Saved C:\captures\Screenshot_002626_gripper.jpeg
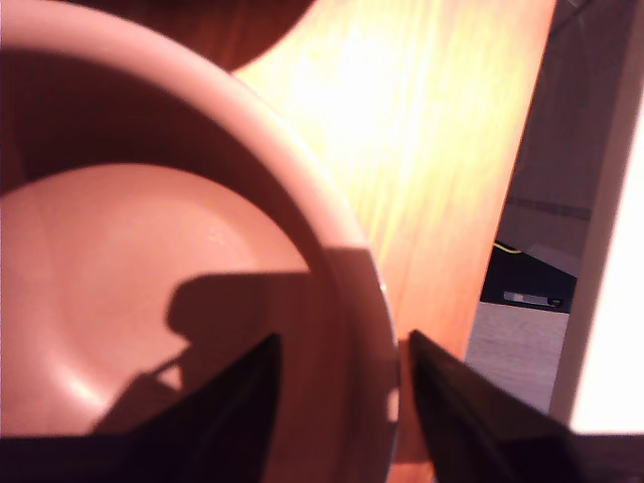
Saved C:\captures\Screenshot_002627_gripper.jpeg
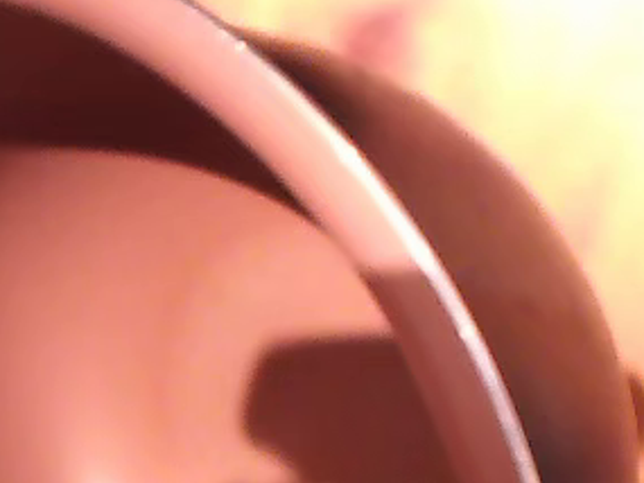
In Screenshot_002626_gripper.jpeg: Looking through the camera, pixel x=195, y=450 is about 75mm away.
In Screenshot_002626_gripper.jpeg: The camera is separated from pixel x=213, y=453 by 82mm.
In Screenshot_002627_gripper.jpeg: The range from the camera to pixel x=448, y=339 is 100mm.
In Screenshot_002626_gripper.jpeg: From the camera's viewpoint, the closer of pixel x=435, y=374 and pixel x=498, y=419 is pixel x=498, y=419.
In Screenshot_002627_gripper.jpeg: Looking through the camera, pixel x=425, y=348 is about 102mm away.
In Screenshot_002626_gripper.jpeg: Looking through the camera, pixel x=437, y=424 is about 105mm away.
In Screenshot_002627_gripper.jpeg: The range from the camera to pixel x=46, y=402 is 220mm.
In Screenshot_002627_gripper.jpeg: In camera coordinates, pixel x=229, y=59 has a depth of 105mm.
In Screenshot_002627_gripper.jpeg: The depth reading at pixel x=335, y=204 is 103mm.
